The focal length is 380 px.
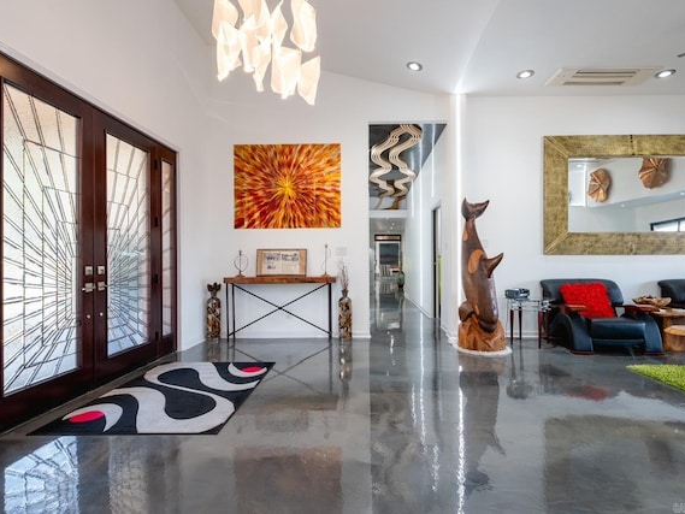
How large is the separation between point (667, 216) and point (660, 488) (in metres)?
4.91

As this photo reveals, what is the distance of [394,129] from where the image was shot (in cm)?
615

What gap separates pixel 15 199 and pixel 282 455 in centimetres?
258

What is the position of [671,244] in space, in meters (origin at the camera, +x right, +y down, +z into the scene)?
(4.64, -0.17, 5.28)

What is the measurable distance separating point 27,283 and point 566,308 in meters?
5.52

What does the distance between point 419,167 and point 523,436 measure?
6902 mm

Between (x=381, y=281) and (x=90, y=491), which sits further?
(x=381, y=281)

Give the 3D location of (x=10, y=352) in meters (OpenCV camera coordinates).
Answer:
(-2.33, 0.67, 2.63)

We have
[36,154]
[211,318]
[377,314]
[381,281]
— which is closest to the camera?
[36,154]

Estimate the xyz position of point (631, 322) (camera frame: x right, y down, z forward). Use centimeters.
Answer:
(340, 77, 441)

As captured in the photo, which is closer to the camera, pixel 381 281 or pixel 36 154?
pixel 36 154

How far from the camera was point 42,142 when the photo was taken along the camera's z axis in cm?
291

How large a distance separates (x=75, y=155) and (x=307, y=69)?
7.01ft

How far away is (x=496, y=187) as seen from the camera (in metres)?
5.41

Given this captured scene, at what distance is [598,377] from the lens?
12.1 ft

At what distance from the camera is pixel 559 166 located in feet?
17.6

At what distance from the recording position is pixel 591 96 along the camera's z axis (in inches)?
210

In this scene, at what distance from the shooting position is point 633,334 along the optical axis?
4.38 m

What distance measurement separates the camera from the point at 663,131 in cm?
533

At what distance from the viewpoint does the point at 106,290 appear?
3.57 meters

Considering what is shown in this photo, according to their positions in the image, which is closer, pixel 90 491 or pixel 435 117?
pixel 90 491

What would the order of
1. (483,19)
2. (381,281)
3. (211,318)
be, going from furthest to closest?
(381,281) > (211,318) > (483,19)

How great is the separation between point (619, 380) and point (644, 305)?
6.13 ft
